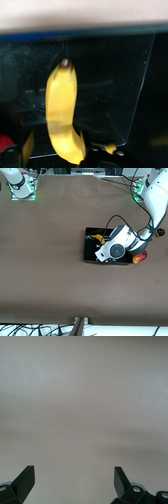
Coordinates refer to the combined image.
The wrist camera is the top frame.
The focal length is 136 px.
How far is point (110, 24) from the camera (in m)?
0.151
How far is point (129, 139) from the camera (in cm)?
24.8
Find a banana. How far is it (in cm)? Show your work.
Position in the image: (61, 112)
Endpoints: (45, 115), (74, 111)
Size in the image = sqrt((74 - 45)**2 + (115 - 111)**2) = 29 px
True size ~ 3.6 cm
Distance = focal length * true size / size in the image = 136 * 3.6 / 29 = 16.9 cm
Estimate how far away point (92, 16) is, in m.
0.144
